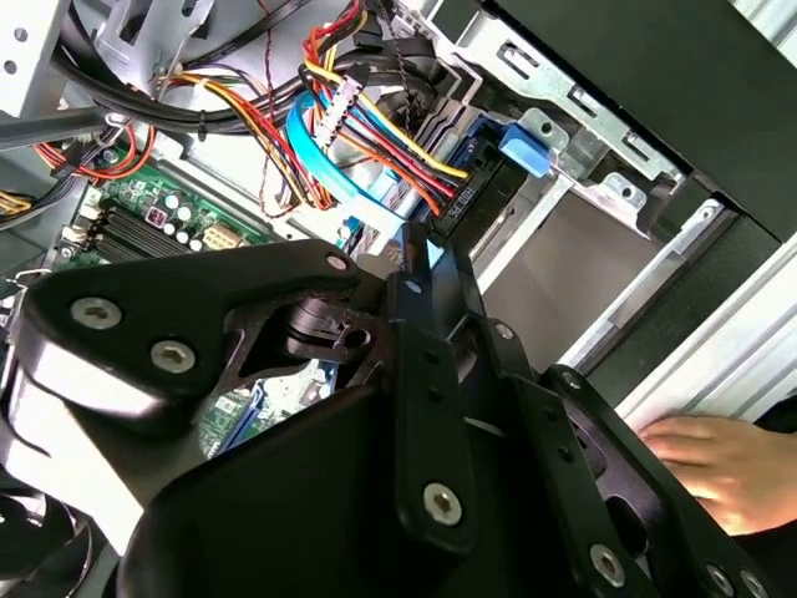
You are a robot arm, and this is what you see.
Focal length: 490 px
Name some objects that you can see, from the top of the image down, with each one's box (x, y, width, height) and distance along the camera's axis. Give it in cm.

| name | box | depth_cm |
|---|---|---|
| black cable bundle | [52, 6, 384, 129] | 18.8 |
| white cable connector | [315, 75, 50, 76] | 14.1 |

